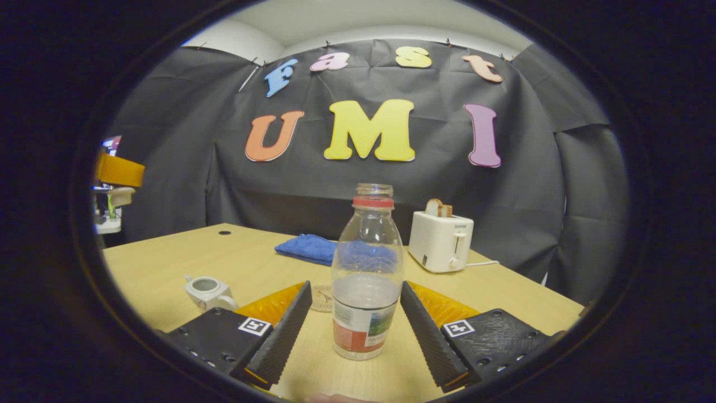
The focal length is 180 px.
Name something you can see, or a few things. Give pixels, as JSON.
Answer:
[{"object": "small white ceramic teapot", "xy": [206, 291]}, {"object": "lid", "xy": [121, 196]}, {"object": "table", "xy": [168, 263]}, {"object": "water bottle", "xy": [367, 280]}]

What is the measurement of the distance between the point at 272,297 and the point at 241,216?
95.7 cm

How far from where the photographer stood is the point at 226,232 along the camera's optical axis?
0.63m

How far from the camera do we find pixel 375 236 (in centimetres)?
12.5

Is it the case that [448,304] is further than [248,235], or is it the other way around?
[248,235]

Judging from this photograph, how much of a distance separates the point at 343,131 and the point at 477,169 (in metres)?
0.56

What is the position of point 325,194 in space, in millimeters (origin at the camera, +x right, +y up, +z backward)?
(-134, 49, -712)

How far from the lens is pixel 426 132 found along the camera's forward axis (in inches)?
23.66

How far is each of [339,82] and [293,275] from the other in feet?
3.08

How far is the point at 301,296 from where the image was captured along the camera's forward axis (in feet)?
0.38

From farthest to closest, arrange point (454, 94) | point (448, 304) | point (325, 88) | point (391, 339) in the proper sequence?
point (325, 88) > point (454, 94) > point (391, 339) > point (448, 304)

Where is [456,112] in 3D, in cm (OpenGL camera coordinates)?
(38.8, 42.2, -55.4)

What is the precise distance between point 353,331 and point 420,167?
61.2cm

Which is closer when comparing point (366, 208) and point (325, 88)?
point (366, 208)

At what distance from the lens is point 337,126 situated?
701 mm

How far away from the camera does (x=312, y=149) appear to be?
728 mm

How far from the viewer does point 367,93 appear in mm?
666

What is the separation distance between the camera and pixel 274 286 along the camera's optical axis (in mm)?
300
